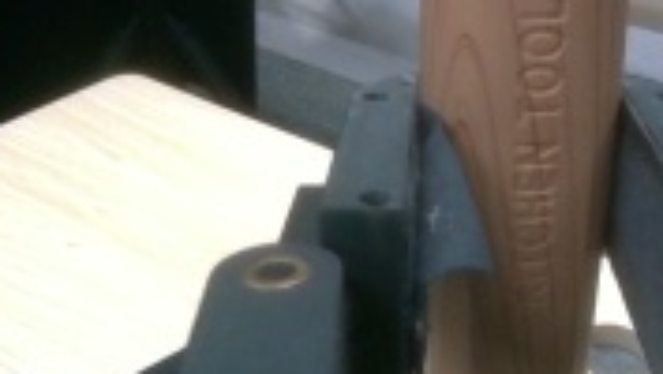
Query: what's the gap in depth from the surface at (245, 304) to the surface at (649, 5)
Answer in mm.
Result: 1489
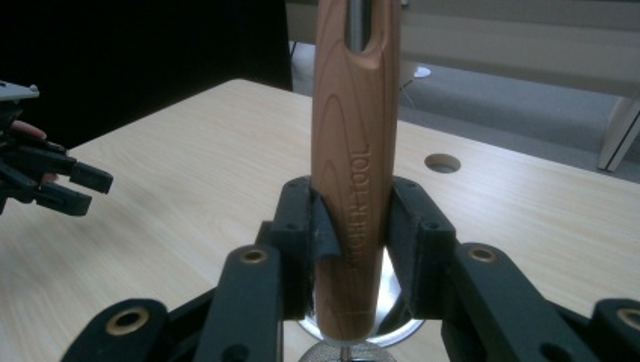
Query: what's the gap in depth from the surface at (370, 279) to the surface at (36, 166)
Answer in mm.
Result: 239
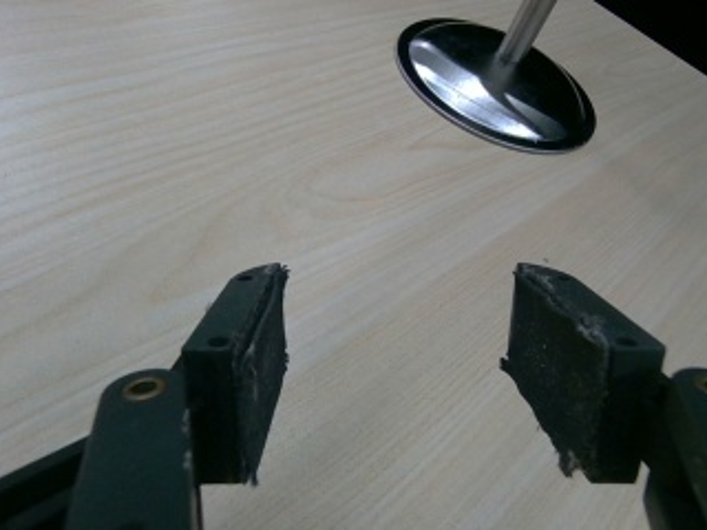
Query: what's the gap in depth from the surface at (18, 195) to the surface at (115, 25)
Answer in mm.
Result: 80
